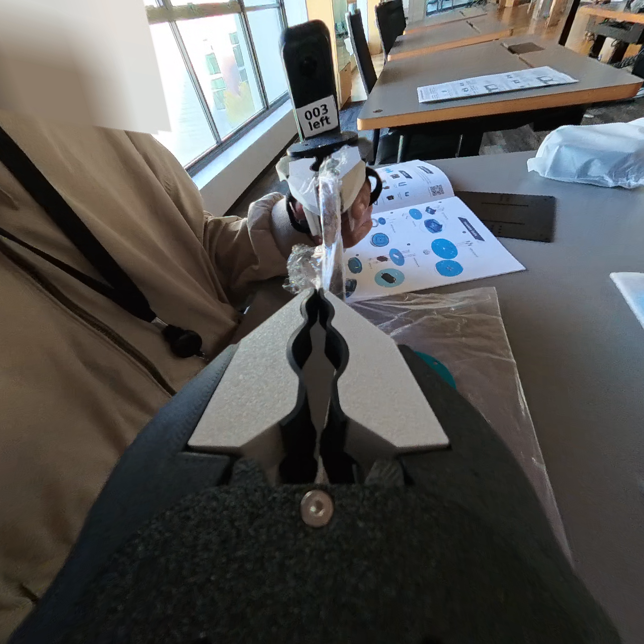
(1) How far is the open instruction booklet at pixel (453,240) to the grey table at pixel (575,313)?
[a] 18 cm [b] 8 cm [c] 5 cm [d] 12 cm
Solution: a
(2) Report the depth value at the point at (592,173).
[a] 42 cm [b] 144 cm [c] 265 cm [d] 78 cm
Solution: a
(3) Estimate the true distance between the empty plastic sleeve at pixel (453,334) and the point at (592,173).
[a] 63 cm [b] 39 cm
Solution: b
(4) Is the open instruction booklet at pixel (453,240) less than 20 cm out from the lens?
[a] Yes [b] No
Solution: b
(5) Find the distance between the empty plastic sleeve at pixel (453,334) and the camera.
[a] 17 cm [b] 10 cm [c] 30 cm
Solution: c
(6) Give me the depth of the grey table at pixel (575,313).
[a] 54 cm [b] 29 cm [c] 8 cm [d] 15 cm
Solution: b
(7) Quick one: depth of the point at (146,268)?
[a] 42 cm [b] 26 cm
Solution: b
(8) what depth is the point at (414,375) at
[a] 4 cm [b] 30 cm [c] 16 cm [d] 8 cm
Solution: d
